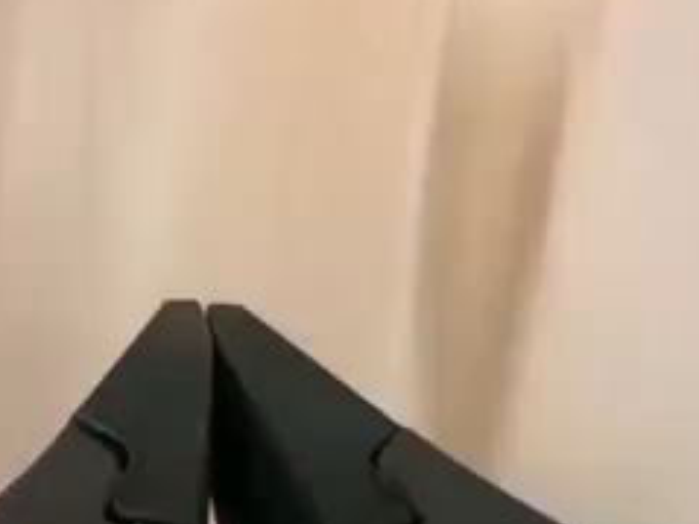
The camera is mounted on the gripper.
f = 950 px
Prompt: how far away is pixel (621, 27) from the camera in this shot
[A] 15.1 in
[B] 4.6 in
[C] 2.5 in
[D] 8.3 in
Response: D

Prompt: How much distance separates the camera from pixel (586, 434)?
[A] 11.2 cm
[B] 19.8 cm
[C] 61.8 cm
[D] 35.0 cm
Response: B

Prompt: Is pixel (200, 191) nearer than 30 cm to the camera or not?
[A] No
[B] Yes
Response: B

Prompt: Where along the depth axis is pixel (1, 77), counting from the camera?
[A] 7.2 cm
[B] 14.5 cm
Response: B

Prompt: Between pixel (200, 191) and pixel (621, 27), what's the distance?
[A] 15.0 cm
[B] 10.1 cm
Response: B

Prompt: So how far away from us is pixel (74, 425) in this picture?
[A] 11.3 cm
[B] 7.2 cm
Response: B

